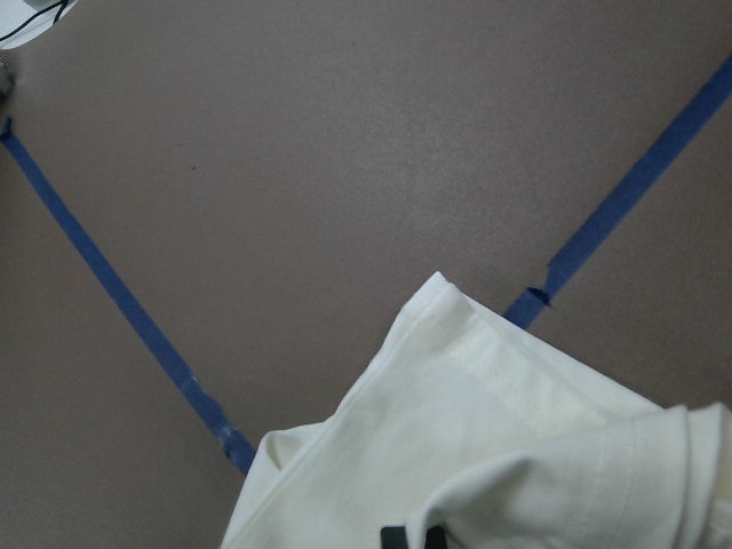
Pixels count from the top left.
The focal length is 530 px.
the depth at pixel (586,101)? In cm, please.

about 22.1 centimeters

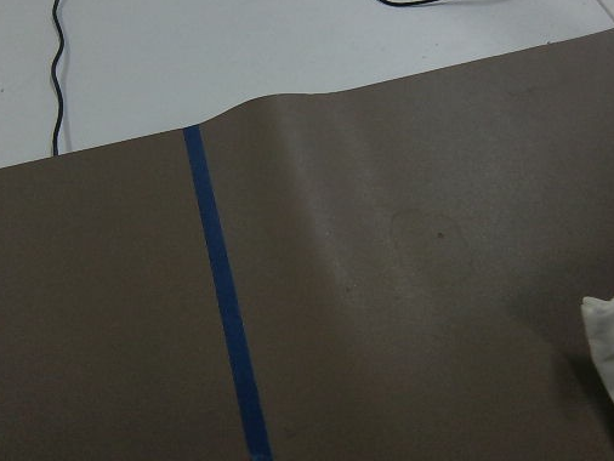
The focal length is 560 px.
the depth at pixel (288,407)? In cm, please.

about 27.1 centimeters

